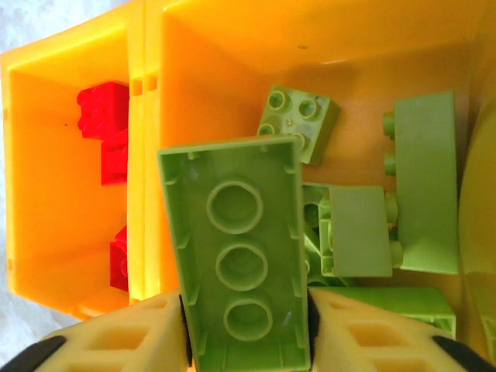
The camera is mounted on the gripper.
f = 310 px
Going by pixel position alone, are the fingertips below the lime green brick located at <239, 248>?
yes
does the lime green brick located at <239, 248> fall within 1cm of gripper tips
no
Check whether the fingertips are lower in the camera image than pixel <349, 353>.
no
